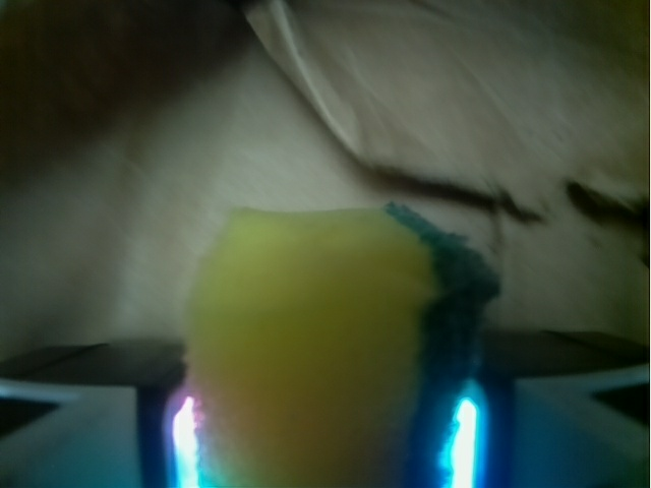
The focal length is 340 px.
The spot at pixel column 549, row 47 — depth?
The spot at pixel column 549, row 47 sits about 0.071m away.

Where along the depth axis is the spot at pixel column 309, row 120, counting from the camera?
The depth is 0.067m.

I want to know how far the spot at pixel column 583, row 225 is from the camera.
Approximately 0.066m.

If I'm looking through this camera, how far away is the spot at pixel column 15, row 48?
Roughly 0.061m from the viewpoint.

